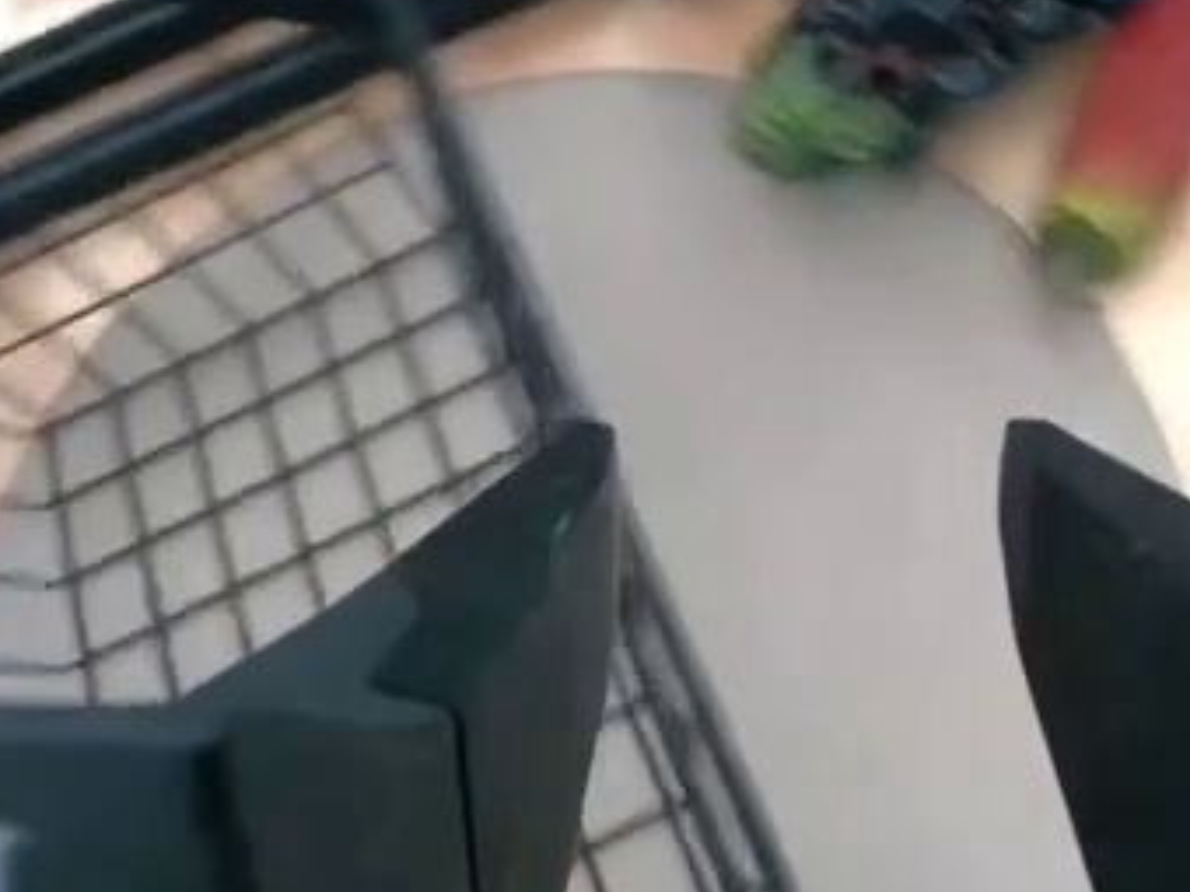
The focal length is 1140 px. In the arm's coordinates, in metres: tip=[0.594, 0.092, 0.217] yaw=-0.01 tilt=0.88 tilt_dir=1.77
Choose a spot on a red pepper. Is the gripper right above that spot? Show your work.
Red pepper: at (1153, 92)
Spot straight below the gripper: (920, 751)
Gap right in the image: about 0.086 m
Gap up in the image: about 0.178 m
Image right, in the arm's axes = (cos(yaw), sin(yaw)) = (cos(-0.01), sin(-0.01)) = (1.000, -0.010)
Image up, in the arm's axes = (-sin(yaw), cos(yaw)) = (0.010, 1.000)
Move = gap right * image right + gap up * image up = 0.086 * (1.000, -0.010) + 0.178 * (0.010, 1.000) = (0.088, 0.177) m
Target = tip + move = (0.594, 0.092) + (0.088, 0.177) = (0.682, 0.269) m
Distance to move = sqrt(0.088^2 + 0.177^2) = 0.198 m
Lined up (within 0.02 m)? 0.198 >= 0.02, so no
